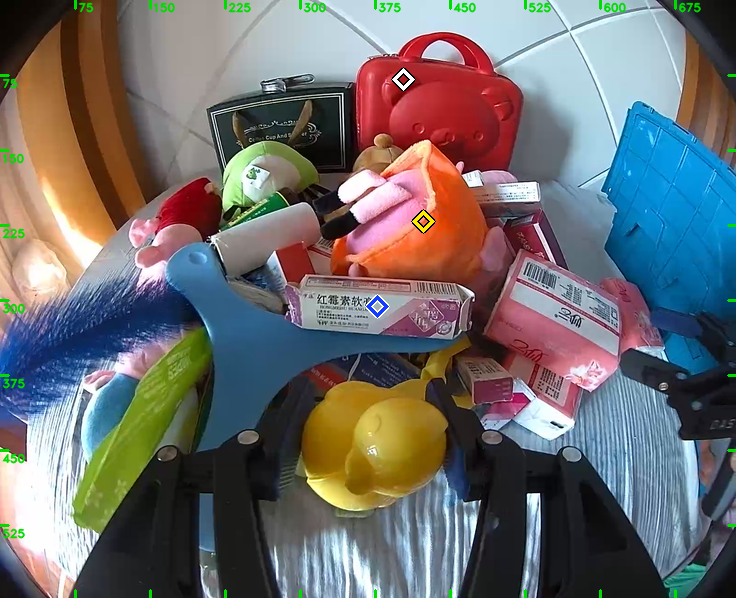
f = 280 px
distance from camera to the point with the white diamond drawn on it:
31.8 centimetres
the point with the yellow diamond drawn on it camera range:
16.2 centimetres
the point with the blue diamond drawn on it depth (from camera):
16.8 centimetres
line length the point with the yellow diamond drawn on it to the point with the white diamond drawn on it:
33.4 centimetres
